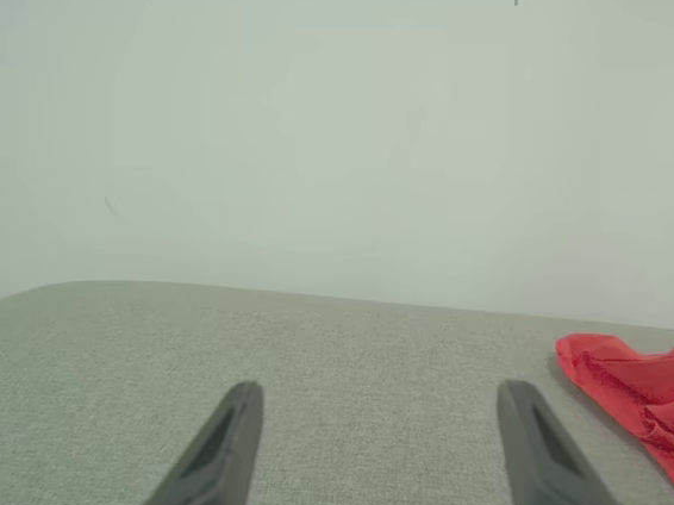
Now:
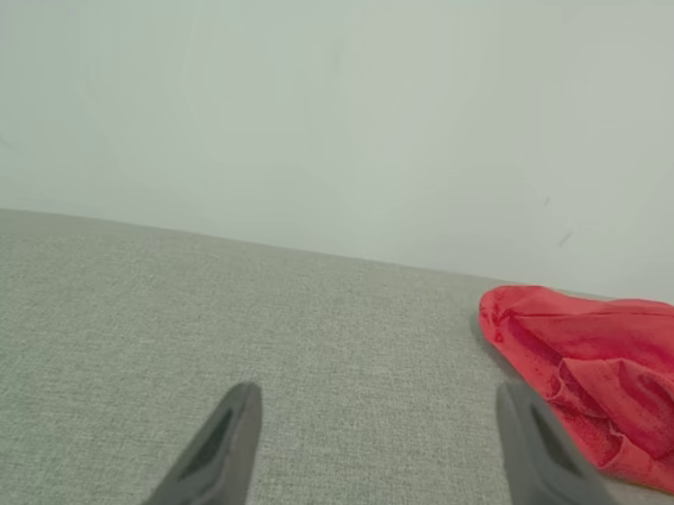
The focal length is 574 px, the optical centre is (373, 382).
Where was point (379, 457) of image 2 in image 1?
[490, 499]
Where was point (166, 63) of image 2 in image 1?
[259, 141]
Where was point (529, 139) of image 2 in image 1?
[600, 183]
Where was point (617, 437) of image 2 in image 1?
out of view
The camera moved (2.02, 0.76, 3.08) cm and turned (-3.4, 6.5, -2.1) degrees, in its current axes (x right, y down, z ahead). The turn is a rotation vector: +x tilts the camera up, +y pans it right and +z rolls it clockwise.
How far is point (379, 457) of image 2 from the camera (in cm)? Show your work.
Match in image 1: (490, 499)
Lens distortion: small
Without the rotation = (490, 499) rotated by (3.4, -6.5, 2.1) degrees = (419, 465)
Shift in x = 419 - 379 = 40 px
Pixels from centre = 419 - 373 = 46 px
Depth = (focal length × move right - pixels from centre × move ahead) / shift = (574 × 2.02 - 46 × 3.08) / 40 = (1159.48 - 141.68) / 40 = 1017.8 / 40 = 25.4 cm
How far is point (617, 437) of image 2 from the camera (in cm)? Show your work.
Match in image 1: out of view, so can't triangulate
Depth ≈ 27.1 cm
